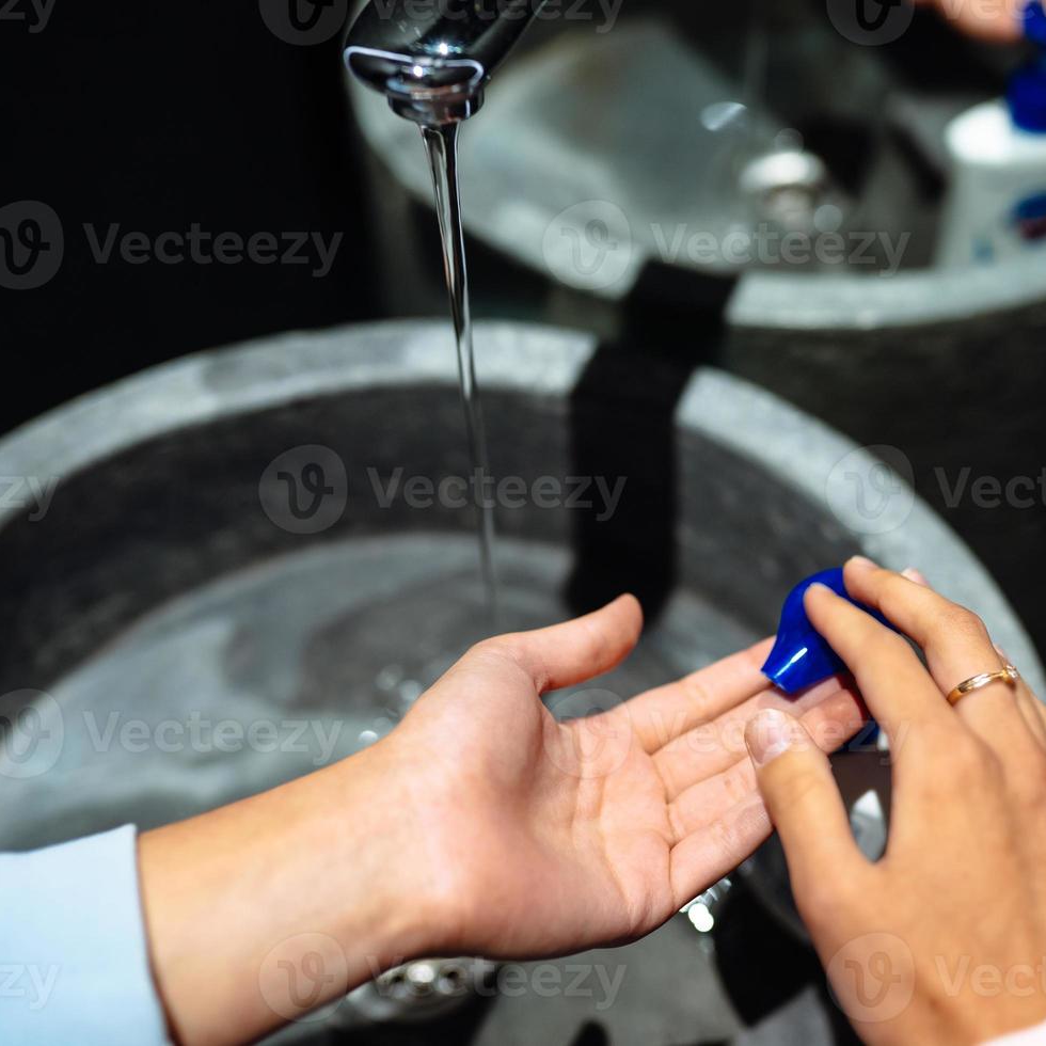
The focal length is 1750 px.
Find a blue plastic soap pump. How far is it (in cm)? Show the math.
Position in the image: (804, 640)
Edge pixels: (783, 692), (837, 567)
Apparent size = sqrt((837 - 783)^2 + (692 - 567)^2) = 136 px
Actual size ≈ 4.8 cm
Distance = focal length * actual size / apparent size = 1750 * 4.8 / 136 = 61.8 cm
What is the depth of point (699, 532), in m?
0.74
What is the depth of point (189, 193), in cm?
90.0
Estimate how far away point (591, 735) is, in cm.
64.9
